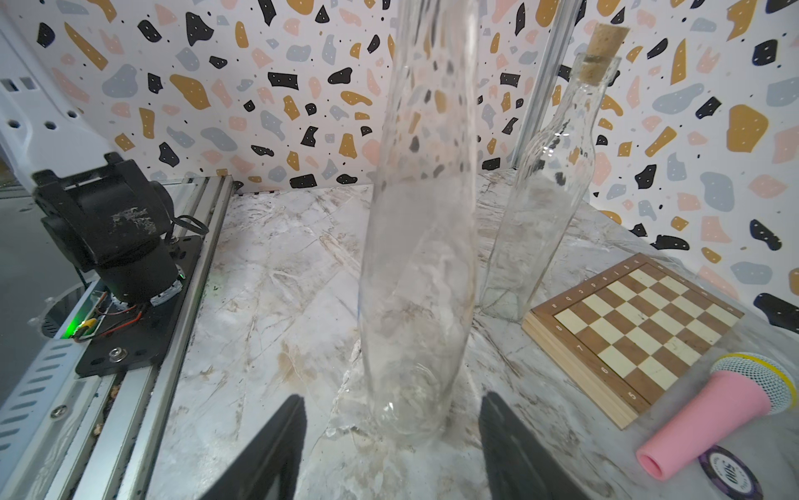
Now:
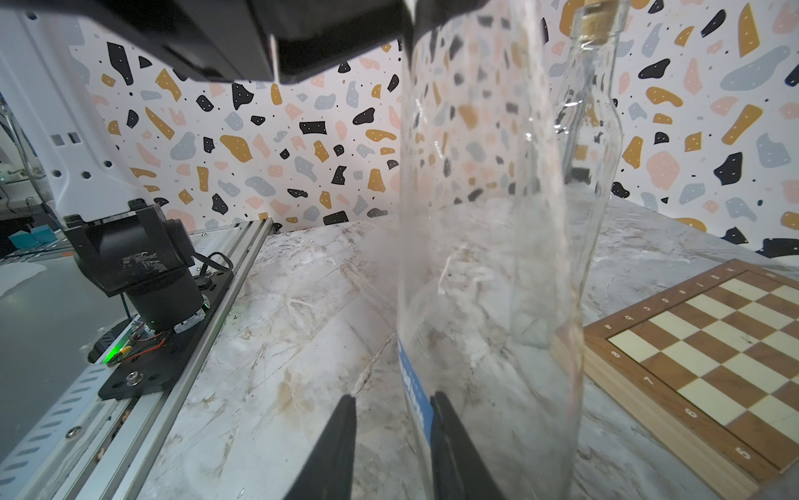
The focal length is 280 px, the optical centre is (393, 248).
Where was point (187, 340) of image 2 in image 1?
[168, 313]
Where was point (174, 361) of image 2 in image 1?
[159, 335]
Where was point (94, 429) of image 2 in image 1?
[82, 407]
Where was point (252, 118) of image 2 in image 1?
[211, 58]
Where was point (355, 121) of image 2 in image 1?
[330, 80]
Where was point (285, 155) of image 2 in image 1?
[249, 107]
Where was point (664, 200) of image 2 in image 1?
[596, 194]
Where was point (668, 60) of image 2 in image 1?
[619, 72]
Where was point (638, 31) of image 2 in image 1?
hidden
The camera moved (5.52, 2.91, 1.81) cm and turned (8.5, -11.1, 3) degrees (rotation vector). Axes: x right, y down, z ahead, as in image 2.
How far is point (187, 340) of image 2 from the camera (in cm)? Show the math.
Match in image 1: (168, 313)
Lens distortion: small
With the camera's turn undone = (168, 313) rotated by (-8.5, 11.1, -3) degrees = (243, 357)
Parallax in x = 243 - 187 = 56 px
Pixels from centre = 243 - 393 = -150 px
Depth = (focal length * move right - pixels from centre * move ahead) / parallax = (280 * 5.52 - (-150) * 1.81) / 56 = (1545.6 - (-271.5)) / 56 = 1817.1 / 56 = 32.4 cm
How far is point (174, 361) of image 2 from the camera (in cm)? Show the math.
Match in image 1: (159, 335)
Lens distortion: small
With the camera's turn undone = (159, 335) rotated by (-8.5, 11.1, -3) degrees = (234, 379)
Parallax in x = 234 - 174 = 60 px
Pixels from centre = 234 - 393 = -159 px
Depth = (focal length * move right - pixels from centre * move ahead) / parallax = (280 * 5.52 - (-159) * 1.81) / 60 = (1545.6 - (-287.79)) / 60 = 1833.39 / 60 = 30.6 cm
